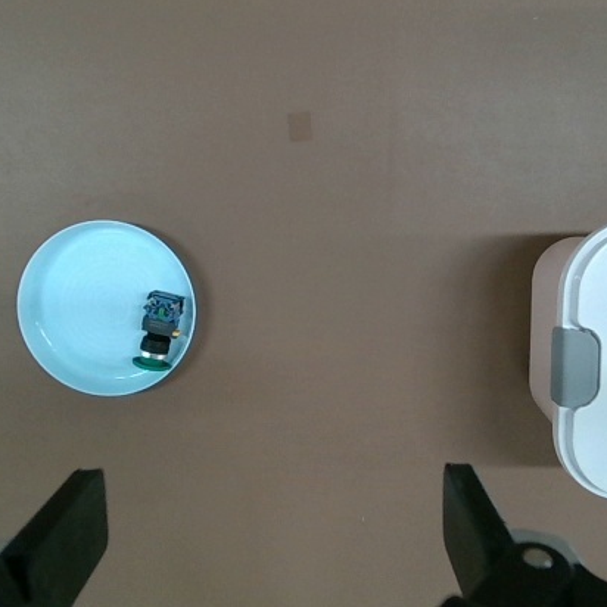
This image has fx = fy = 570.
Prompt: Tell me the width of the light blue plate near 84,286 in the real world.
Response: 18.5 cm

